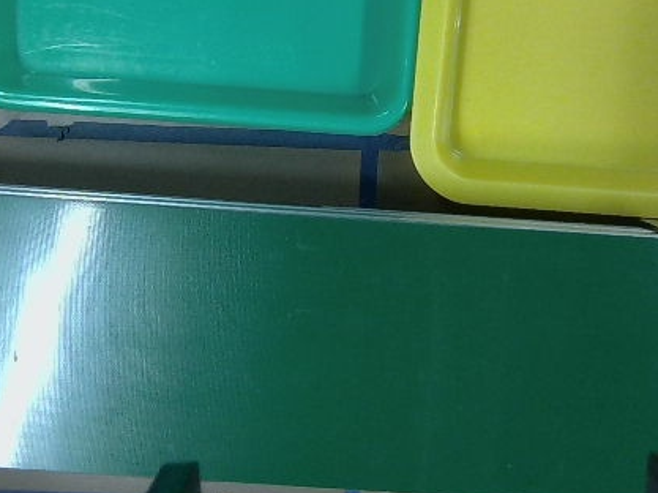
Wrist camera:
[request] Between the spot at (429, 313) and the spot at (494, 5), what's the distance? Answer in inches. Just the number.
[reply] 7.0
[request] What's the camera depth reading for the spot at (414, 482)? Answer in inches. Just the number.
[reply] 15.6
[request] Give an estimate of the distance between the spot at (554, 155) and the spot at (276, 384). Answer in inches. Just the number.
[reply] 8.1
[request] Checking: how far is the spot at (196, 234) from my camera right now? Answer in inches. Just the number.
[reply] 14.7
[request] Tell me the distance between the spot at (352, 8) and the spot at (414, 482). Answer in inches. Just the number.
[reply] 10.3
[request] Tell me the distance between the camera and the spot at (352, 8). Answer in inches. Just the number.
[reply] 16.1
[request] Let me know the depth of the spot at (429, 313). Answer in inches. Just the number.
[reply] 14.8
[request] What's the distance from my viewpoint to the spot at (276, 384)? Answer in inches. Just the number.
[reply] 15.2
